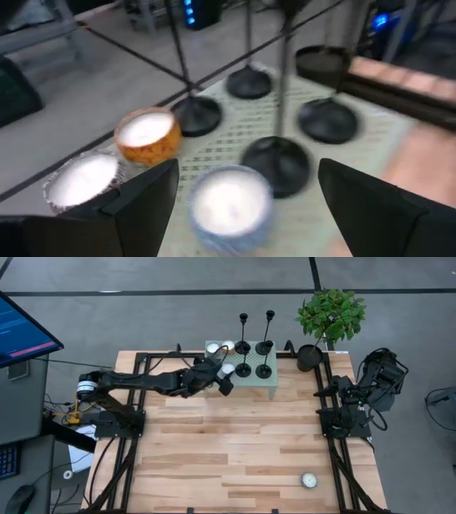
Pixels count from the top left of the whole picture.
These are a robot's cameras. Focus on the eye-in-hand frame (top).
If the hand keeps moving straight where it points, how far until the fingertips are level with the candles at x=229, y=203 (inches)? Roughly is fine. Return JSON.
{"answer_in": 2}

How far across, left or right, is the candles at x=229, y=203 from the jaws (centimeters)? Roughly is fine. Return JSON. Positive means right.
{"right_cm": -1}

